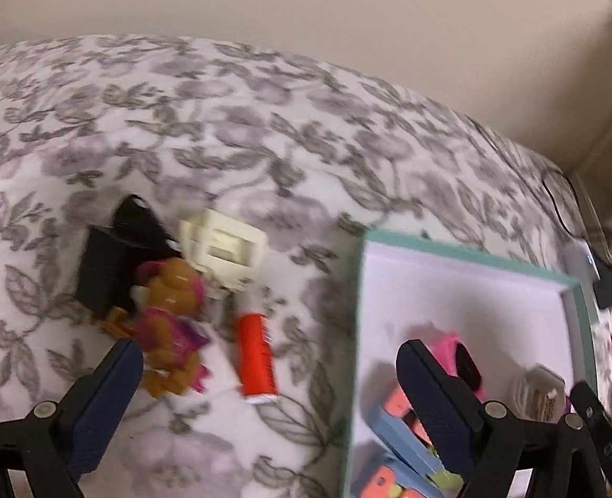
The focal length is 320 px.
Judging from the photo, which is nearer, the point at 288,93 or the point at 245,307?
the point at 245,307

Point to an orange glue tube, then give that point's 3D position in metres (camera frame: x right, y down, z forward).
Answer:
[256, 359], at (-0.027, 0.062, 0.173)

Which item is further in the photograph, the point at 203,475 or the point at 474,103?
the point at 474,103

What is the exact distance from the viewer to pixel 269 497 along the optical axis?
0.497 ft

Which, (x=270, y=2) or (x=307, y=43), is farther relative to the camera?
(x=307, y=43)

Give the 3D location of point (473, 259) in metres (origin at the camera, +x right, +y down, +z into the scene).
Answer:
(0.145, 0.009, 0.251)

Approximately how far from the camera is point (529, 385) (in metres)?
0.217

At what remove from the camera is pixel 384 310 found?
230 mm

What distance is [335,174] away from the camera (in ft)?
0.940

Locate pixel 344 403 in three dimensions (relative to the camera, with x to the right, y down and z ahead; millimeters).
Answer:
(27, 100, 192)

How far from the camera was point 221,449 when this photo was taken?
16.1 cm

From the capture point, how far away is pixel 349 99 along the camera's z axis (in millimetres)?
364

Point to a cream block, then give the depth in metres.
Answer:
[225,252], 0.198 metres

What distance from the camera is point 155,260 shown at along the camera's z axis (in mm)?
174

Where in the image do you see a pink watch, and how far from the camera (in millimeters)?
(461,357), 208 millimeters

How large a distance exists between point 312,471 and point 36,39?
0.779m

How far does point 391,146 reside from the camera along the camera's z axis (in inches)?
13.06

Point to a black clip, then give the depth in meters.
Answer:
(112, 260), 0.159 meters

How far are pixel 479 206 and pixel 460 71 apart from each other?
0.240 meters

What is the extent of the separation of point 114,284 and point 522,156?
0.563 meters

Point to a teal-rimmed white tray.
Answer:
(580,312)

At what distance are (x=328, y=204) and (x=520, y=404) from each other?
0.235 meters
